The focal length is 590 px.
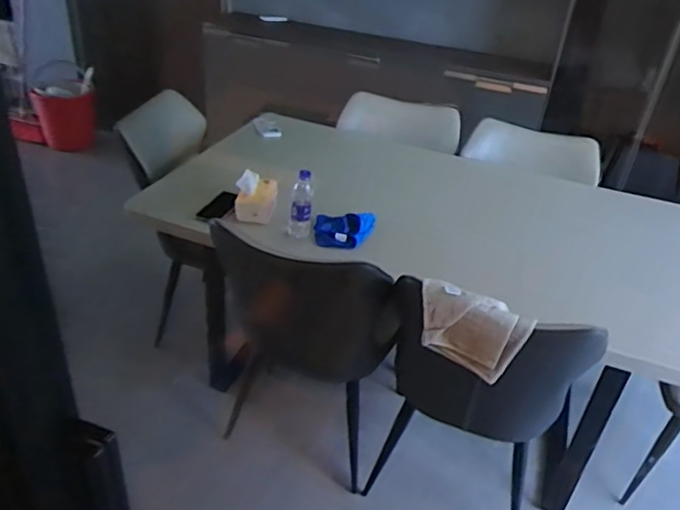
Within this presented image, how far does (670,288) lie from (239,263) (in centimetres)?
148.5

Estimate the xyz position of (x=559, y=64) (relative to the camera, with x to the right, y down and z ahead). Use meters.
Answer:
(0.917, -0.794, 2.450)

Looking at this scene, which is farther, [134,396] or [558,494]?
[134,396]

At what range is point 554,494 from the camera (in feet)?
5.476

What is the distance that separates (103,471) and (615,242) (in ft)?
6.376

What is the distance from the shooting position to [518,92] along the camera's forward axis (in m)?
2.540

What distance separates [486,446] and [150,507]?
3.396 feet

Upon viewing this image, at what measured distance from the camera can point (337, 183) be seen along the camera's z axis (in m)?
2.138

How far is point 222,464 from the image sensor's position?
187.0 centimetres

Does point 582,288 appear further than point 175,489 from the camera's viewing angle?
Yes

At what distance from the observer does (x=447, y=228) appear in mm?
2206

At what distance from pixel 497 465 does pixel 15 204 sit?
1582 millimetres

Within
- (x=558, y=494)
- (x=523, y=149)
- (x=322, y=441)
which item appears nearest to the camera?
(x=558, y=494)

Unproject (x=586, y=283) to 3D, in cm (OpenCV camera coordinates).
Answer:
(90.6, 10.5, 216.0)

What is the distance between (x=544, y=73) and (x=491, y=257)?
0.889m

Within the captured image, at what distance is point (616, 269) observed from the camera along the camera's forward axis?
2116 millimetres

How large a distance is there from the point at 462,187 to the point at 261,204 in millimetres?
890

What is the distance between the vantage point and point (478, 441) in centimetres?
173.9

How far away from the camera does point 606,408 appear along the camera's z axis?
1.549m

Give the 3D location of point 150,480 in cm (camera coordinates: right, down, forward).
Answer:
(-59.3, 70.7, 184.3)

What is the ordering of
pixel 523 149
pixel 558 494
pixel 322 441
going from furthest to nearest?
pixel 523 149 → pixel 322 441 → pixel 558 494

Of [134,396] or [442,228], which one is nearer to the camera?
[134,396]

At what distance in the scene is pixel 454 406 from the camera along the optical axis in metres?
1.476
